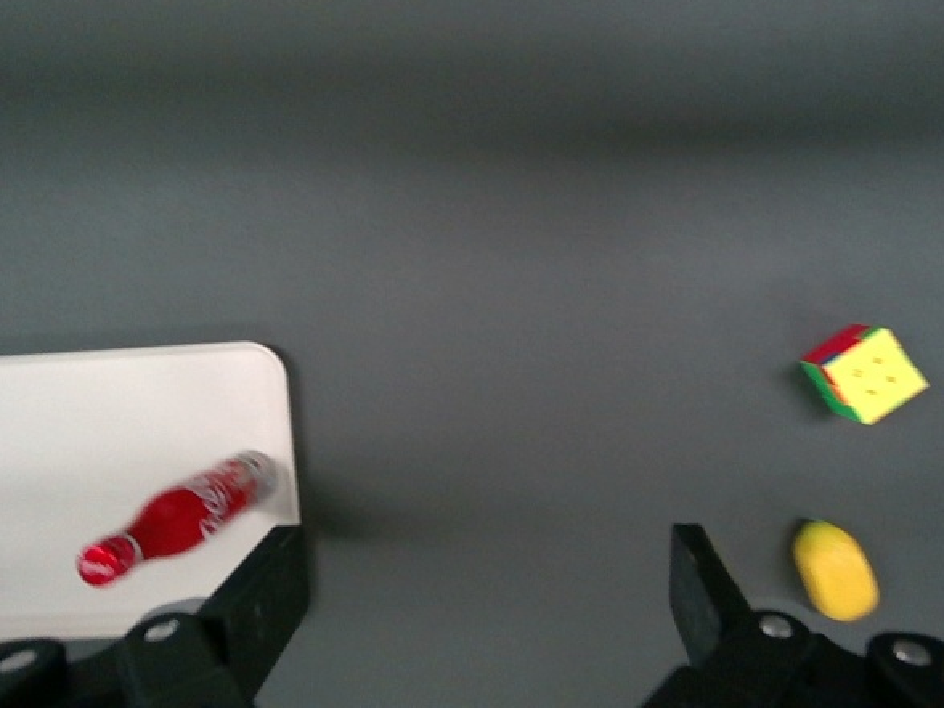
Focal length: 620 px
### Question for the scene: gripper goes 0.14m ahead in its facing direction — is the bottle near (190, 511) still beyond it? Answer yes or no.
yes

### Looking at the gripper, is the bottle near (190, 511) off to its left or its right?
left

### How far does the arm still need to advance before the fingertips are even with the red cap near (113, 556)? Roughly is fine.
about 22cm

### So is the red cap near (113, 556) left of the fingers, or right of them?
left

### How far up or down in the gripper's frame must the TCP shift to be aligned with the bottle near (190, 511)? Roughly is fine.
down 12cm

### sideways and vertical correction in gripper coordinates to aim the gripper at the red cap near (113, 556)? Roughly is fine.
left 25cm and down 12cm

